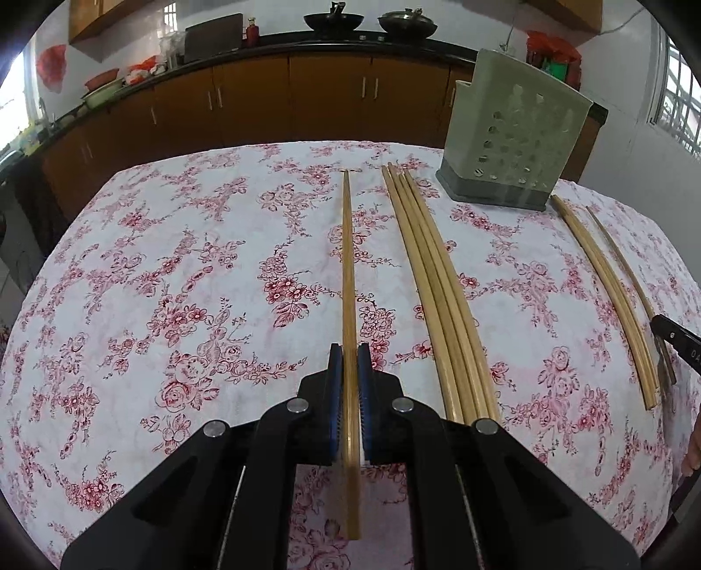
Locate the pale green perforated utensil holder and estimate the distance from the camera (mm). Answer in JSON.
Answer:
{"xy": [517, 145], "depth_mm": 181}

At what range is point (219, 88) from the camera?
0.952m

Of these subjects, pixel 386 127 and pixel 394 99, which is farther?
pixel 386 127

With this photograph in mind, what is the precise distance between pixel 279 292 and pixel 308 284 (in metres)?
0.018

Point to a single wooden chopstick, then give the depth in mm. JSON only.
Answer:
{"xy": [347, 263], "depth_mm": 165}

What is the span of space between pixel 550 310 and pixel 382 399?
0.155 meters

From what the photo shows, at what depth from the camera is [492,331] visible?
0.144 metres

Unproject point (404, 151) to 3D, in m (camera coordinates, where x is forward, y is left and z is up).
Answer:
(0.293, -0.066, 0.161)

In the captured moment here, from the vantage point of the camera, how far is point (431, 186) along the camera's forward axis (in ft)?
0.801

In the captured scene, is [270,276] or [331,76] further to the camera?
[331,76]

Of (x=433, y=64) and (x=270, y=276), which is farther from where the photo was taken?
(x=433, y=64)

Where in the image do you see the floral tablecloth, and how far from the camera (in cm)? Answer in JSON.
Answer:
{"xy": [175, 285], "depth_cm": 15.5}

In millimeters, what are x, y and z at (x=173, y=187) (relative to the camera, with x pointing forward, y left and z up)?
(237, 193, 107)

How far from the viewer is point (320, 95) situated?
105.5cm

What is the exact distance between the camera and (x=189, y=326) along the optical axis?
5.39 inches

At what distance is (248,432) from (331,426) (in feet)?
0.081

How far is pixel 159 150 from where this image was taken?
115.0cm

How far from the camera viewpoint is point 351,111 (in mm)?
1127

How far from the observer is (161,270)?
0.533 feet

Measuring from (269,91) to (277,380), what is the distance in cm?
136.4
